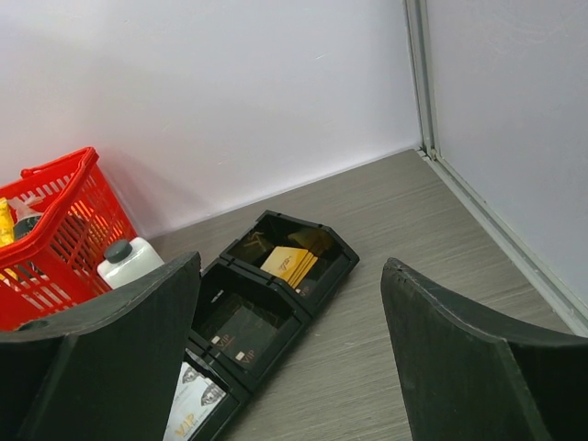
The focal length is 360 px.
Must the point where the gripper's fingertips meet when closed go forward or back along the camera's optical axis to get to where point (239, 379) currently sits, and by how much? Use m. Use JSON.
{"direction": "forward", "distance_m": 0.270}

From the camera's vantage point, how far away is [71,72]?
649mm

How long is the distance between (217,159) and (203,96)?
0.13 metres

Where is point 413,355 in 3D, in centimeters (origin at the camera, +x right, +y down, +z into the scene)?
(3.6, 4.1, 11.0)

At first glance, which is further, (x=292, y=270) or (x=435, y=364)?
(x=292, y=270)

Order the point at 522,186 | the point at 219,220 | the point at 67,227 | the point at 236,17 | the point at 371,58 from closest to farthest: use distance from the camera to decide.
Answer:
the point at 522,186 → the point at 67,227 → the point at 236,17 → the point at 371,58 → the point at 219,220

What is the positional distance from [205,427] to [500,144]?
1.716ft

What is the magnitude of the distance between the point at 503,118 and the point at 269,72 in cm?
41.5

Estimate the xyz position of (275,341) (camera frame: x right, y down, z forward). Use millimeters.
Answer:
(-26, 154, 456)

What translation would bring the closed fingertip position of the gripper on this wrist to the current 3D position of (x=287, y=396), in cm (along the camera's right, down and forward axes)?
(-0.7, 19.7, 28.7)

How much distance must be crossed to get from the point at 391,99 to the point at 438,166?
168 mm

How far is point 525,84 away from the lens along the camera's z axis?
40.5cm

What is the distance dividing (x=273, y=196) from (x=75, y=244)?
1.294ft

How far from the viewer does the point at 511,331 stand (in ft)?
0.24

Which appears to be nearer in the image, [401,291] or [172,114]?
[401,291]

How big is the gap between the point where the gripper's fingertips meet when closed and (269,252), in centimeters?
49.0

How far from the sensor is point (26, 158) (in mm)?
728

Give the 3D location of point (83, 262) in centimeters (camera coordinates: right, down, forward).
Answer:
(-33.1, 6.6, 55.6)

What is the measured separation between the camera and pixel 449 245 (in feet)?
1.75

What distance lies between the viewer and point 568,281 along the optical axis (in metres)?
0.43

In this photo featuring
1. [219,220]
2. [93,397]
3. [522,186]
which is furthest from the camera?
[219,220]

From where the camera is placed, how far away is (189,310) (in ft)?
0.45

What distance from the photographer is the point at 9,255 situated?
44.9cm

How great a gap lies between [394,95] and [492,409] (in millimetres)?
745

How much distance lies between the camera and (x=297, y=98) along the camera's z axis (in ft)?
2.35

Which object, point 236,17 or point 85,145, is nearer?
point 236,17

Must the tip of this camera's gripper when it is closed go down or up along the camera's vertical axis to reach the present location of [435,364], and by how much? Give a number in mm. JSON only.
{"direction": "down", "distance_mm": 19}
